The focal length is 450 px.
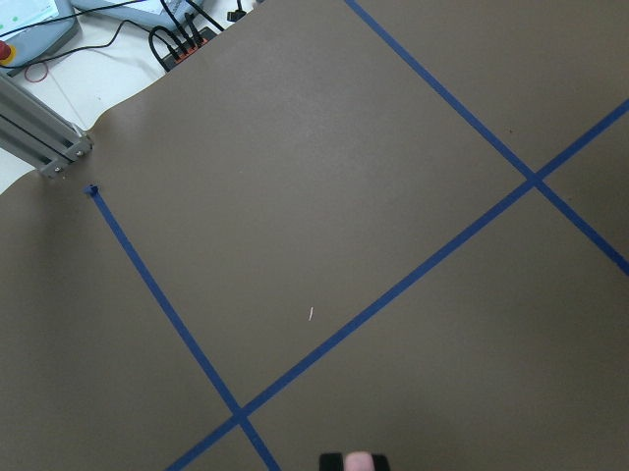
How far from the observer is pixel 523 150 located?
1.606 ft

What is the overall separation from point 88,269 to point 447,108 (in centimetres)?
45.5

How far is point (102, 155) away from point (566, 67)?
55.9 cm

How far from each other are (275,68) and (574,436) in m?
0.508

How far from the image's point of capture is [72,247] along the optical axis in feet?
1.781

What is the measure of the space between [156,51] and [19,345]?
0.472 m

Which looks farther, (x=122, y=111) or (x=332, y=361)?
(x=122, y=111)

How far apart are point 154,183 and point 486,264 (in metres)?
0.390

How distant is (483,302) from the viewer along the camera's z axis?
1.492 feet

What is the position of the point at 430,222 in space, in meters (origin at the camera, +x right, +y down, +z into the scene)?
(0.123, -0.013, 0.484)

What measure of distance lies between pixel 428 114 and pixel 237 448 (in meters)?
0.413

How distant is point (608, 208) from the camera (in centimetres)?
46.0

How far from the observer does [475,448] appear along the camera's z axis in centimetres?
42.1

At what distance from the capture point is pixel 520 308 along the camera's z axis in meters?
0.448

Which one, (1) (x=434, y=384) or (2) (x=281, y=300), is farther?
(2) (x=281, y=300)

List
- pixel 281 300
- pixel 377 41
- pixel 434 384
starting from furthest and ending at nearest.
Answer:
1. pixel 377 41
2. pixel 281 300
3. pixel 434 384

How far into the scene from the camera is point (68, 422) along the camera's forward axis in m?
0.487

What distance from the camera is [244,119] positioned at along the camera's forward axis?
554 millimetres

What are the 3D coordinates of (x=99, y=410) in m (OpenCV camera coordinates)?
(-0.231, 0.189, 0.485)

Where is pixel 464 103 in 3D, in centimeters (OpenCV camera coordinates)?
(16.8, -14.8, 51.4)

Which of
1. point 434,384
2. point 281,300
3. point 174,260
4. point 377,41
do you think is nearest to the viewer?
point 434,384

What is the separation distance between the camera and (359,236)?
19.39 inches
